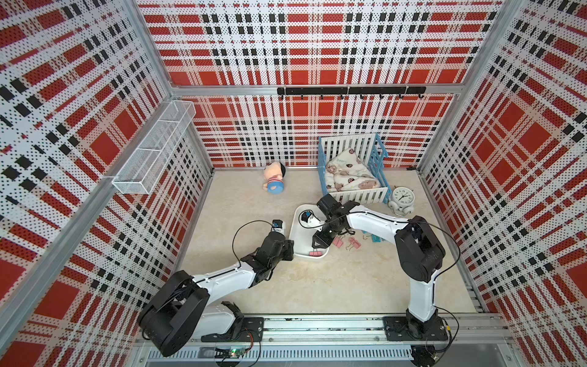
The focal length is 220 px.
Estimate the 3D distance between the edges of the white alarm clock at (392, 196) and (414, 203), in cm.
10.0
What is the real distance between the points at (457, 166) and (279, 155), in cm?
86.4
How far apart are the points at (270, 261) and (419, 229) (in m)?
0.433
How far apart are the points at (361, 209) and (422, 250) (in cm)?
19.5
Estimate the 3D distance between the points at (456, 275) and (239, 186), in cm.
103.2
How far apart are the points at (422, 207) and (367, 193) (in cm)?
28.5
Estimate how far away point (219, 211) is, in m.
1.066
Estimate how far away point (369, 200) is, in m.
1.054
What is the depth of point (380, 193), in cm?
103.3
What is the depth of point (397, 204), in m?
1.024
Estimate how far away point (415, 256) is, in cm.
50.1
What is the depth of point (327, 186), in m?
1.090
